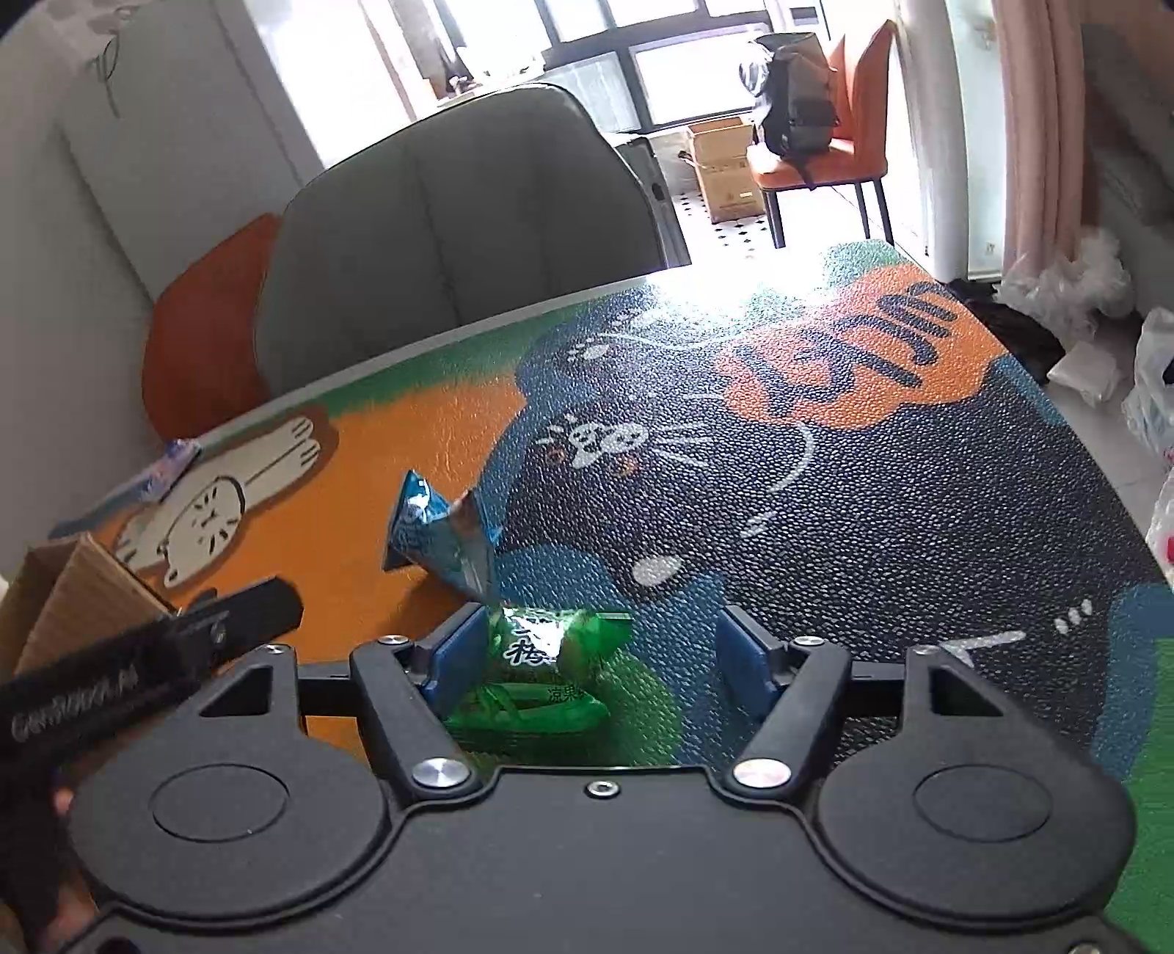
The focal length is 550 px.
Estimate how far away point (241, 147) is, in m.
0.607
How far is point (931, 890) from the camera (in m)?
0.033
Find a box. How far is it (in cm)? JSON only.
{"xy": [719, 144], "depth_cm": 195.4}
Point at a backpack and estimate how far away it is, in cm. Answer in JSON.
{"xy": [784, 71], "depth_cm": 115.2}
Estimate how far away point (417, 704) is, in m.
0.072
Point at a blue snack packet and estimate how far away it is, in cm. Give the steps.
Position in the image: (446, 538)
Opposite edges: (439, 577), (468, 491)
Span in pixels = √((468 − 439)² + (577 − 491)²) = 91 px
Actual span ≈ 3.4 cm
Depth = focal length × actual span / span in pixels = 550 × 3.4 / 91 = 20.5 cm
